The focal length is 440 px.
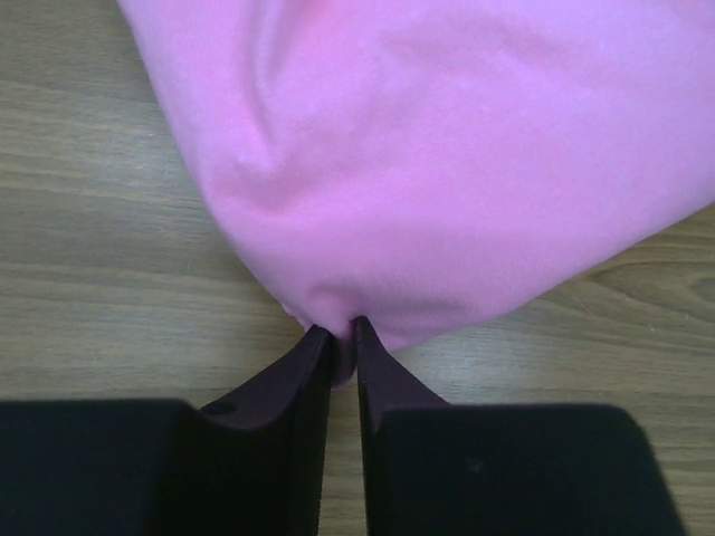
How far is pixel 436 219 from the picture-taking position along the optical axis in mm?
143

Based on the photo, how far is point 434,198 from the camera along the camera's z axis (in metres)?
0.14

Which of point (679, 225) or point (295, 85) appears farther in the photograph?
point (679, 225)

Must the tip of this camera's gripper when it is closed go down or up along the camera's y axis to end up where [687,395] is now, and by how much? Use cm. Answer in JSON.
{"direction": "down", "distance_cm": 3.2}

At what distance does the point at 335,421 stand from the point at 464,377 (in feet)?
0.17

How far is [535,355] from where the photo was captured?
16.7 centimetres

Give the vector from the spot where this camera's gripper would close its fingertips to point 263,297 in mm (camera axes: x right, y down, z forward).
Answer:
(-27, -10, 1)

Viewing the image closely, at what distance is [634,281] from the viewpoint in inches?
6.69

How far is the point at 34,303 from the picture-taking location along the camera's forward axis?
14.0cm

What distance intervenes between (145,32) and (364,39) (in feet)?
0.22

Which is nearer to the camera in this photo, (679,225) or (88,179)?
(88,179)

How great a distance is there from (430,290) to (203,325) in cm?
7.7

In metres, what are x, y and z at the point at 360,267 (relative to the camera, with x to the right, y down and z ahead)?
(0.000, -0.002, 0.140)

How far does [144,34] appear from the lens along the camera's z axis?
13.0cm

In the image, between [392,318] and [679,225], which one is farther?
[679,225]

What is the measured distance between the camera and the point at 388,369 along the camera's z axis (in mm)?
98

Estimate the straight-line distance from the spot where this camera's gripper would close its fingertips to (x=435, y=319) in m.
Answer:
0.03

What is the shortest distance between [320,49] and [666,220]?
13.6 centimetres

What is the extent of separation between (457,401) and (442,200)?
0.248ft

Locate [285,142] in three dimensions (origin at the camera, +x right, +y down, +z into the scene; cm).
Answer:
(-2.3, -4.0, 13.4)

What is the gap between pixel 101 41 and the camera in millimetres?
136

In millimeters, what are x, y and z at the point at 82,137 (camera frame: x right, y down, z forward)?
(-88, -43, 137)

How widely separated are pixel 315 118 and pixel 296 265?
4.5cm

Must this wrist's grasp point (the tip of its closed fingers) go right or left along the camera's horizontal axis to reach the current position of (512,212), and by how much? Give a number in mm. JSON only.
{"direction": "right", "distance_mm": 57}

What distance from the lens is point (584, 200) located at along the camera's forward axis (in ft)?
0.49
